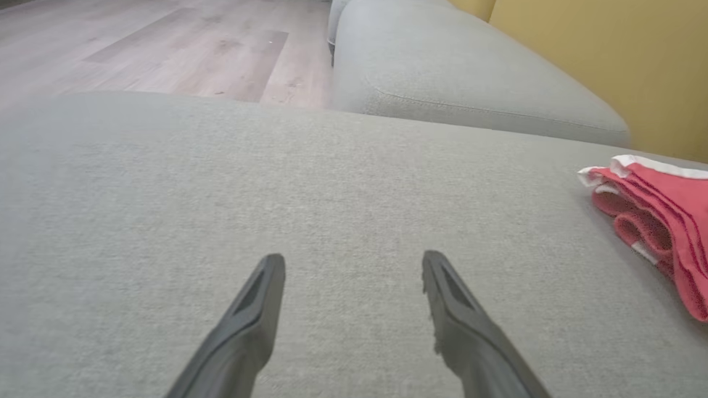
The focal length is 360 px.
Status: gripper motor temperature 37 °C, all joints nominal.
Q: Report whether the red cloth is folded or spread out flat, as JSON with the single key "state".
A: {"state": "folded"}
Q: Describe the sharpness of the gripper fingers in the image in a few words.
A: Slightly blurred
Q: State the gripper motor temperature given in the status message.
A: 37 °C
Q: In this photo, does the point at <31, 161> lie less than 10 cm from the point the shot was taken from? Yes or no?
A: no
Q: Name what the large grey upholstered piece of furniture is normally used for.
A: Sitting or lounging
Q: distance from camera to the point at <225, 288>?
A: 18.5 cm
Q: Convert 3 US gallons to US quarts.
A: 12 quarts
Q: What distance is the yellow backrest @ <651, 51> from the camera at?
A: 73.1 cm
